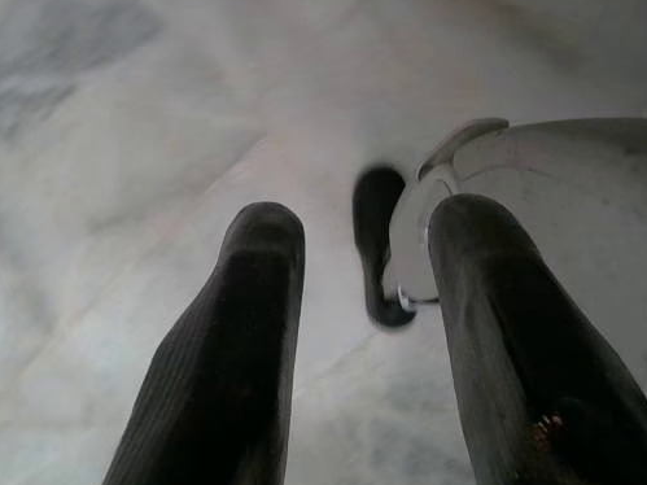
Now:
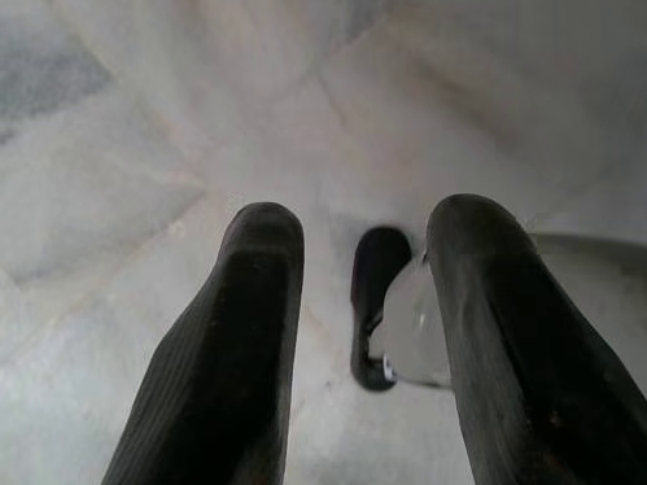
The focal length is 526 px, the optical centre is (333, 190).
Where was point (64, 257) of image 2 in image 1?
[135, 204]
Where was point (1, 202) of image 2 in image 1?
[71, 156]
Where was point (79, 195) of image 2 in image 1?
[143, 143]
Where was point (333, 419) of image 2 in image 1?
[404, 344]
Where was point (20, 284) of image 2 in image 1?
[97, 233]
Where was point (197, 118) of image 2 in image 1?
[251, 59]
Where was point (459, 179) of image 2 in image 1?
[518, 103]
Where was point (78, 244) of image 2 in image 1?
[147, 191]
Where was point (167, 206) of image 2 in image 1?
[229, 149]
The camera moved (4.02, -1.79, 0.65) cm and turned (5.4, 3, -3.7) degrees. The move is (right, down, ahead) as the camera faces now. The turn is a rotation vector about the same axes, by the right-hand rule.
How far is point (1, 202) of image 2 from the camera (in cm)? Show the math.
Same point in image 1: (71, 156)
Lens distortion: small
With the camera's turn undone = (71, 156) rotated by (-5.4, -3, 3.7) degrees = (38, 187)
Disparity in x = 38 - 1 = 37 px
Pixels from centre = 38 - 333 = -295 px
Depth = (focal length * move right - pixels from centre * move ahead) / disparity = (526 * 4.02 - (-295) * 0.65) / 37 = (2114.52 - (-191.75)) / 37 = 2306.27 / 37 = 62.3 cm
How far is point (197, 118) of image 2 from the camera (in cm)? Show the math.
Same point in image 1: (251, 59)
Lens distortion: small
With the camera's turn undone = (251, 59) rotated by (-5.4, -3, 3.7) degrees = (231, 104)
Disparity in x = 231 - 197 = 34 px
Pixels from centre = 231 - 333 = -102 px
Depth = (focal length * move right - pixels from centre * move ahead) / disparity = (526 * 4.02 - (-102) * 0.65) / 34 = (2114.52 - (-66.3)) / 34 = 2180.82 / 34 = 64.1 cm
